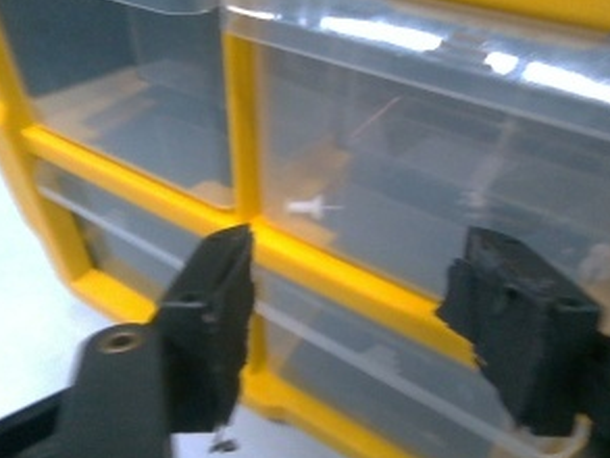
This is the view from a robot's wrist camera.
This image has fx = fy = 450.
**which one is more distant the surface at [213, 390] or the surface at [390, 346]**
the surface at [390, 346]

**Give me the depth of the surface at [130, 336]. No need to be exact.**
7 centimeters

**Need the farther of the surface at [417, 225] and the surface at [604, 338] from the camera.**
the surface at [417, 225]

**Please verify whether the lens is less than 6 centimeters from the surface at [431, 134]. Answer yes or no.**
no

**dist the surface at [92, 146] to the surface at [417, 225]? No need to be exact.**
14 centimeters

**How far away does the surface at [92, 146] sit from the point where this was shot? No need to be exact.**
19 centimeters

